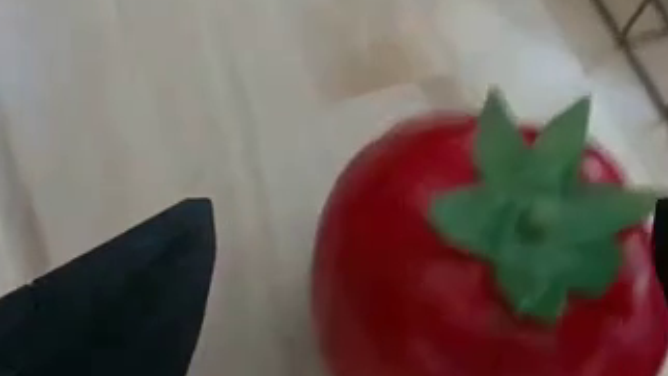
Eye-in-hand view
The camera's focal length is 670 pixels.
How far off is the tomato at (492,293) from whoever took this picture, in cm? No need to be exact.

11 cm

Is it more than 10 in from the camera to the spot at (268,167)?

No

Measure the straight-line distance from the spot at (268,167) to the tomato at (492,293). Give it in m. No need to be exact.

0.08 m

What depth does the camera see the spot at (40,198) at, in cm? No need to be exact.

16 cm

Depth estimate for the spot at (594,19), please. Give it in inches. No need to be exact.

9 in

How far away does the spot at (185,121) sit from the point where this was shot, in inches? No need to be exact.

7 in

